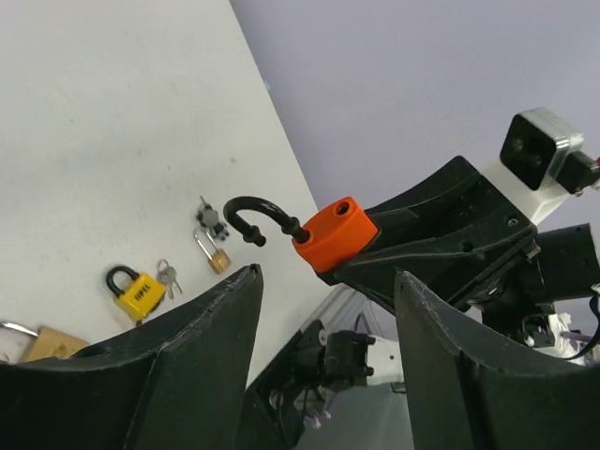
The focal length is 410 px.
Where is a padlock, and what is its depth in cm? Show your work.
Location: (139, 299)
Opposite edges: (112, 268), (155, 308)
Span in pixels = sqrt((155 - 112)**2 + (308 - 268)**2) = 59 px
Physical span ~ 6.8 cm
Distance from the camera = focal length * physical span / span in pixels = 410 * 6.8 / 59 = 47.3 cm
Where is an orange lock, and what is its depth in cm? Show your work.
Location: (340, 227)
Opposite edges: (304, 258), (363, 213)
Span in pixels = sqrt((363 - 304)**2 + (258 - 213)**2) = 74 px
Physical span ~ 4.0 cm
Distance from the camera = focal length * physical span / span in pixels = 410 * 4.0 / 74 = 22.2 cm
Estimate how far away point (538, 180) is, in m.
0.257
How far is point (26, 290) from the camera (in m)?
0.400
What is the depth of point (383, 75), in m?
0.763
